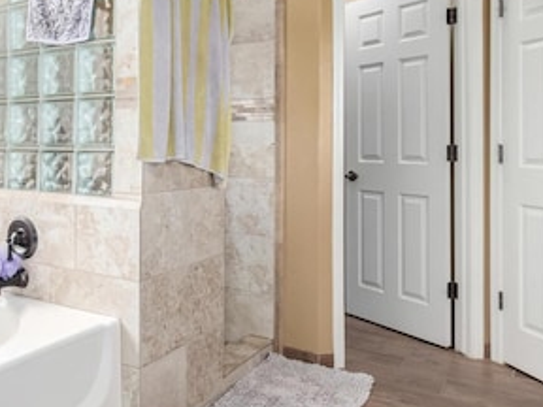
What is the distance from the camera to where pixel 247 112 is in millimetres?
3009

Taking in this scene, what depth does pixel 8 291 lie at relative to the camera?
2.09 m

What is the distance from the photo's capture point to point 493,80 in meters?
3.05

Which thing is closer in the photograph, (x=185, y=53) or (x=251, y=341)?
(x=185, y=53)

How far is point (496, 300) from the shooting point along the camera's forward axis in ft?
10.5

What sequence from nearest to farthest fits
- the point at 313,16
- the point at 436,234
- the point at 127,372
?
the point at 127,372, the point at 313,16, the point at 436,234

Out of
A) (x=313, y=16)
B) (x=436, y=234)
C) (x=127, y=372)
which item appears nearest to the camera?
(x=127, y=372)

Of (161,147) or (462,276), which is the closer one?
(161,147)

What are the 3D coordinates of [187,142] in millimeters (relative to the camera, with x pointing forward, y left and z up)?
(2118, 321, 233)

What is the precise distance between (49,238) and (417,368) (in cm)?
194

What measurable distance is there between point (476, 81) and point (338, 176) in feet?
2.80

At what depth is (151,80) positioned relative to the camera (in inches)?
74.1

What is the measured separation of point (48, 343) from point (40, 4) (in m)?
1.26

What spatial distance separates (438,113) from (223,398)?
1.85 meters

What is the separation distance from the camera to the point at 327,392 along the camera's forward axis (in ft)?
8.75

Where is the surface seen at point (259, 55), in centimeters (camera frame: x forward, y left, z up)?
(294, 7, 78)

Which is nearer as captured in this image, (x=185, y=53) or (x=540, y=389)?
(x=185, y=53)

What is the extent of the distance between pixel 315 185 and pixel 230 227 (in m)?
0.52

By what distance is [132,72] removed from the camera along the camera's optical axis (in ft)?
6.13

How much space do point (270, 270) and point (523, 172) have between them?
1267 millimetres

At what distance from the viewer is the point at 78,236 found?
1974mm

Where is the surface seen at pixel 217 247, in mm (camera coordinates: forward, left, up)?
(2391, 234, -178)

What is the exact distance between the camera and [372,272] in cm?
371
